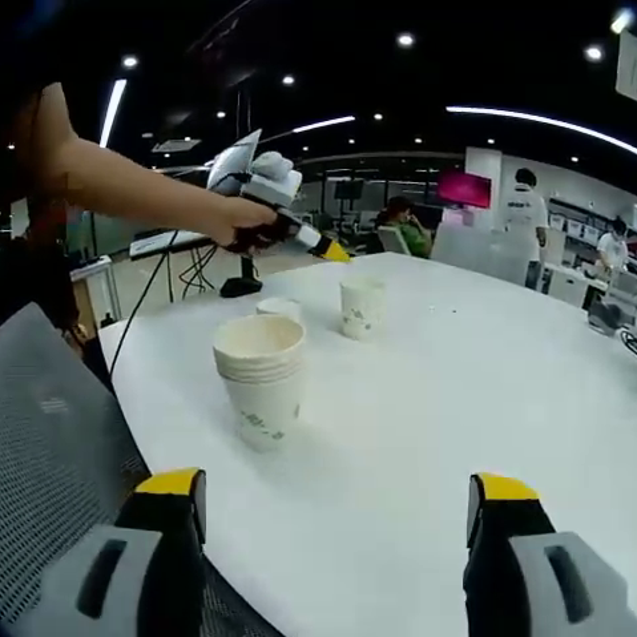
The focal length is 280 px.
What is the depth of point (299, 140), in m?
4.54
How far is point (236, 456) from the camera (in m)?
0.23
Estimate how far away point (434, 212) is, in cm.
418.7
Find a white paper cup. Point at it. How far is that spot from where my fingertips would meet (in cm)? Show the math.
Where the fingertips would meet: at (358, 455), depth ≈ 12.8 cm
White paper cup: at (362, 291), depth ≈ 40.3 cm
Ahead = object depth - fingertip depth = 40.3 - 12.8 = 27.5 cm
Right of the fingertips ≈ 2.9 cm
Down from the fingertips ≈ -12.7 cm
Total distance = √(ahead² + right² + down²) = √(27.5² + 2.9² + (-12.7)²) = 30.4 cm
